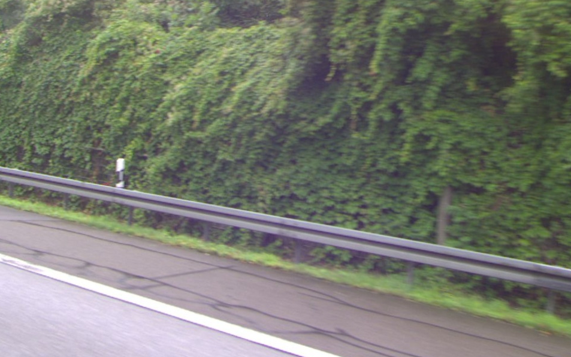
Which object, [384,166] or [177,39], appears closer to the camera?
[384,166]

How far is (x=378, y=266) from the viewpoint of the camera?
464 inches

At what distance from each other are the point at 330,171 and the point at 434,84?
2.95 metres

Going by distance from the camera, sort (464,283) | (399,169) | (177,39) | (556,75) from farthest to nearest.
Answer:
1. (177,39)
2. (399,169)
3. (464,283)
4. (556,75)

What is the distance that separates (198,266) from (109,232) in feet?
9.50

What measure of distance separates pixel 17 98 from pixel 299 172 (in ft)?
30.2

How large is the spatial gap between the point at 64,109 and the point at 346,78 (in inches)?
325

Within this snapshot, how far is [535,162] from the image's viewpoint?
997 centimetres

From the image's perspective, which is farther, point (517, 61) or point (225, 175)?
point (225, 175)

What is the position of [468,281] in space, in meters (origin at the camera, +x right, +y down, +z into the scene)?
(3.30, 1.78, 10.85)

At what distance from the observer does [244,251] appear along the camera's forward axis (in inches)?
418

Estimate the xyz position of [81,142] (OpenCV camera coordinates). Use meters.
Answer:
(-5.37, -0.92, 15.28)

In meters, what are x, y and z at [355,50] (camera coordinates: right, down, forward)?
(1.21, -2.13, 10.29)

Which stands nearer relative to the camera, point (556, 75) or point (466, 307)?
point (466, 307)

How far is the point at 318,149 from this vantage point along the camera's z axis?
39.1 ft

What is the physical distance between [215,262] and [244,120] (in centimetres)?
382

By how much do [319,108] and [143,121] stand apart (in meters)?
4.90

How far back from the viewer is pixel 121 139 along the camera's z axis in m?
14.6

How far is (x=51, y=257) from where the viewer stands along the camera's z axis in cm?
772

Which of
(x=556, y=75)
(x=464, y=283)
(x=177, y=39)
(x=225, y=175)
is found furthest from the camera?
(x=177, y=39)

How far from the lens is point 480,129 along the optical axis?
10.0m

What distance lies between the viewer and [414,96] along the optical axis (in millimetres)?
10098

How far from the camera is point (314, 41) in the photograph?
11084 mm
